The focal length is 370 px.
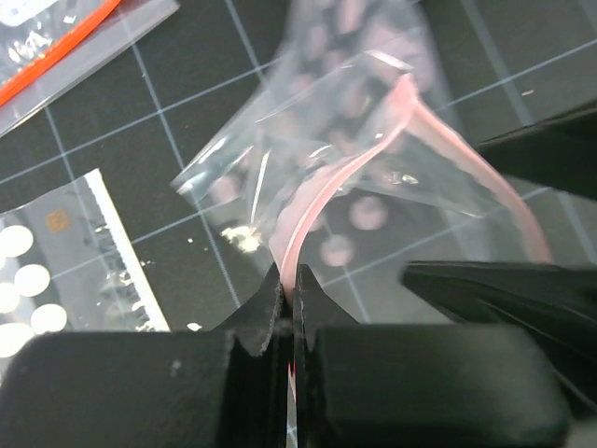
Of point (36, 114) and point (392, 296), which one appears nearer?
point (392, 296)

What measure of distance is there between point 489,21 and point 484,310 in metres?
0.337

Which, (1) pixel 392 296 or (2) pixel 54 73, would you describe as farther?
(2) pixel 54 73

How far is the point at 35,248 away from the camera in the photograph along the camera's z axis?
0.345 m

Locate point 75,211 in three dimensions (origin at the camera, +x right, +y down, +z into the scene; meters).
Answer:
(-0.215, -0.014, 0.347)

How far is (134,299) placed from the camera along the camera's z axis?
1.116 feet

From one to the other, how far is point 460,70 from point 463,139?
0.067 meters

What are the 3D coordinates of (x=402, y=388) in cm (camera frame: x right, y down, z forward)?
(0.9, 1.4, 3.1)

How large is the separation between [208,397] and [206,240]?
1.058ft

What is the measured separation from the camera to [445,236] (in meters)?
0.337

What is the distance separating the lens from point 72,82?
355 millimetres

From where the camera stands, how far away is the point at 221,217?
34.4 cm

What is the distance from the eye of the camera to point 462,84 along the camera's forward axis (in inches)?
13.65

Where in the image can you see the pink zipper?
(328, 183)

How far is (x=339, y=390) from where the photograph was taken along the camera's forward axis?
0.031 m

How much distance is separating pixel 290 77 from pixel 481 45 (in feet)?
0.612

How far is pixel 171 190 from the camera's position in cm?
34.7
